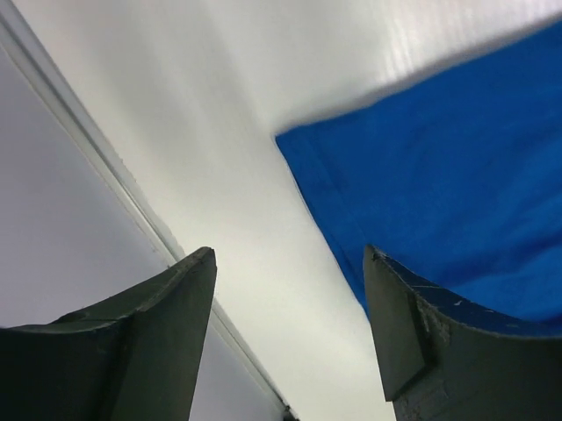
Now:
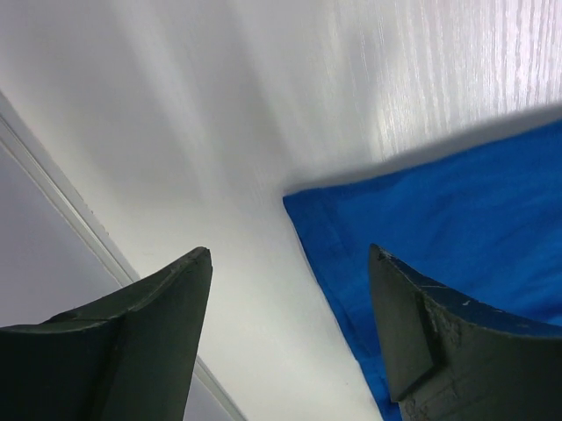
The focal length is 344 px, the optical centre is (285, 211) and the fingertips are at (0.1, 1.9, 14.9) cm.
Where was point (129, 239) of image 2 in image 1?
[149, 180]
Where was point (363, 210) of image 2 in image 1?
[348, 142]
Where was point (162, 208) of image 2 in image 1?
[174, 152]
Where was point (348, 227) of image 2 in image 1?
[336, 161]
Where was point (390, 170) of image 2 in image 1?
[372, 101]
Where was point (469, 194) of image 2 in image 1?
[447, 118]
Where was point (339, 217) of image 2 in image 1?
[326, 153]
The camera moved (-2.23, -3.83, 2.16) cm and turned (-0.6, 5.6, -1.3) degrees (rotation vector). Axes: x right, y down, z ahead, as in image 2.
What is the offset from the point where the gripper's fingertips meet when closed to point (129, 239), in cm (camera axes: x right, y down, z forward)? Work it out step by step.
Match in image 1: (149, 180)
Lens distortion: small
Corrected for the turn = (149, 180) rotated by (0.6, -5.6, 1.3) degrees = (109, 171)
Parallax in y = 171 - 239 = -68 px
Pixels from centre = 171 - 211 = -40 px
Depth = (focal length * move down - pixels from centre * move ahead) / parallax = (344 * (-3.83) - (-40) * 2.16) / (-68) = (-1317.52 - (-86.4)) / (-68) = -1231.12 / (-68) = 18.1 cm
Right of the camera = (x - centre x) * depth / focal length = (129 - 285) * 18.1 / 344 = -8.2 cm
Down from the camera = (y - centre y) * depth / focal length = (239 - 211) * 18.1 / 344 = 1.5 cm
From the fingertips = (right, down, depth) - fingertips = (-8.2, 1.5, 18.1) - (0.1, 1.9, 14.9) = (-8.3, -0.4, 3.2) cm
Between the fingers? no
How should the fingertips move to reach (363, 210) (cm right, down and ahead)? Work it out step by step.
Match in image 1: (348, 142)
Lens distortion: small
Corrected for the turn = (348, 142) rotated by (0.6, -5.6, 1.3) degrees = (315, 140)
Parallax in y = 140 - 210 = -70 px
Pixels from centre = 140 - 211 = -71 px
Depth = (focal length * move down - pixels from centre * move ahead) / parallax = (344 * (-3.83) - (-71) * 2.16) / (-70) = (-1317.52 - (-153.36)) / (-70) = -1164.16 / (-70) = 16.6 cm
Right of the camera = (x - centre x) * depth / focal length = (363 - 285) * 16.6 / 344 = 3.8 cm
Down from the camera = (y - centre y) * depth / focal length = (210 - 211) * 16.6 / 344 = 0.0 cm
From the fingertips = (right, down, depth) - fingertips = (3.8, 0.0, 16.6) - (0.1, 1.9, 14.9) = (3.7, -1.9, 1.7) cm
Between the fingers? no
